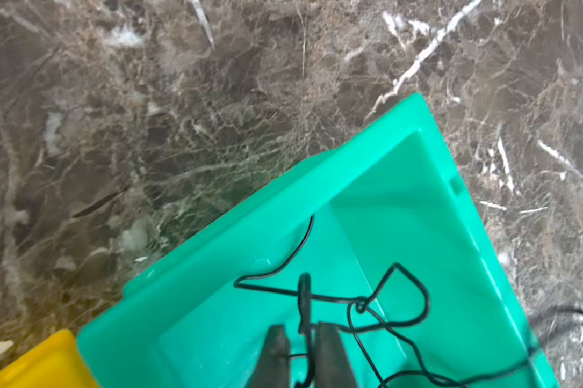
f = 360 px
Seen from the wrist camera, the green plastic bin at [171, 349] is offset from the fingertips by 5 cm to the left.
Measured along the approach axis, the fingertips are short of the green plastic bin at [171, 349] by 3 cm.
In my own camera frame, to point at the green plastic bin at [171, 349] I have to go down.
